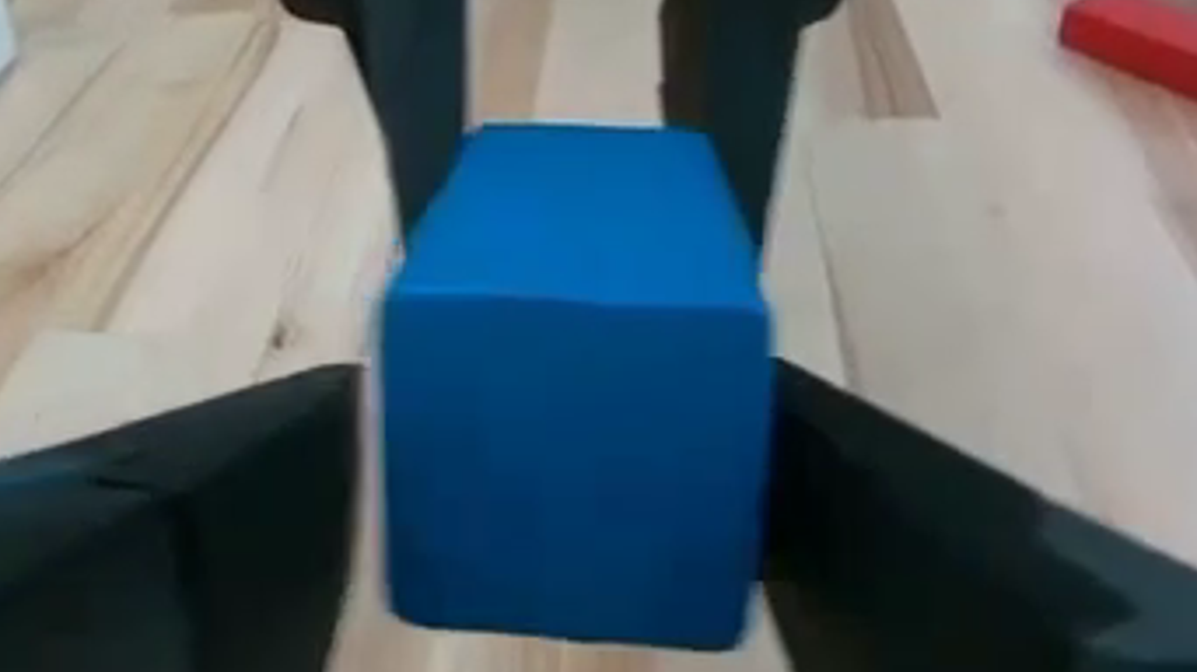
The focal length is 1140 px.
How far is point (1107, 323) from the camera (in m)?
0.277
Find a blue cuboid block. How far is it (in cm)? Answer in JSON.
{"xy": [579, 313], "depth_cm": 8.4}
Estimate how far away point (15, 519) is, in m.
0.057
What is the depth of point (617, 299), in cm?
8.4
